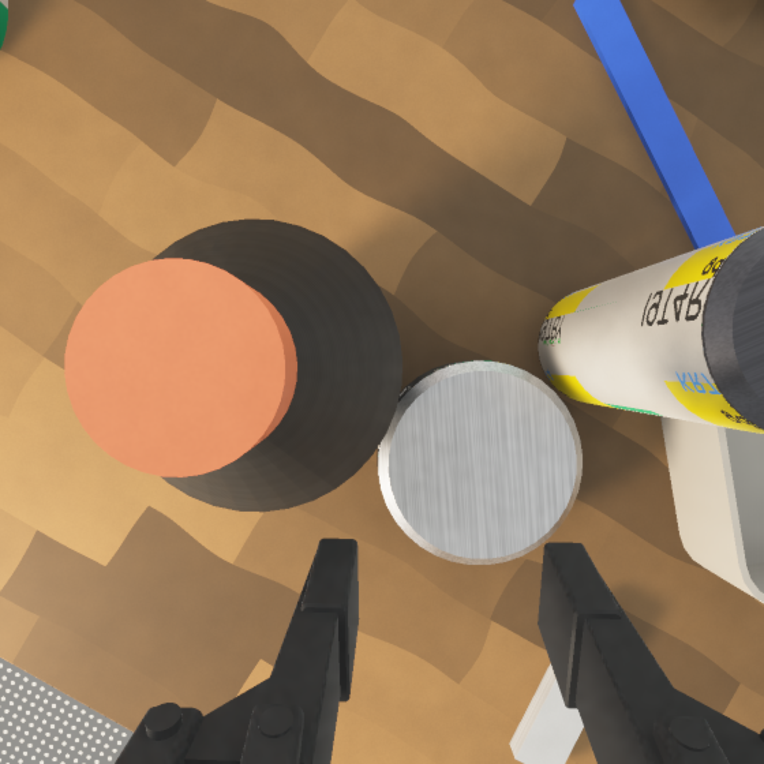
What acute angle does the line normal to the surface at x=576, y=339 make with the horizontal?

0 degrees

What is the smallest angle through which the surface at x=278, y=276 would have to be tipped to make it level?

59 degrees

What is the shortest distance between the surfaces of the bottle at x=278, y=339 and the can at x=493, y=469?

0.6 cm

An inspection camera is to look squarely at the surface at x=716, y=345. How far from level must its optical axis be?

45 degrees

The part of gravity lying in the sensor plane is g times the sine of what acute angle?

2 degrees

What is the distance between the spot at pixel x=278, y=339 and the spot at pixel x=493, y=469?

16.6 cm

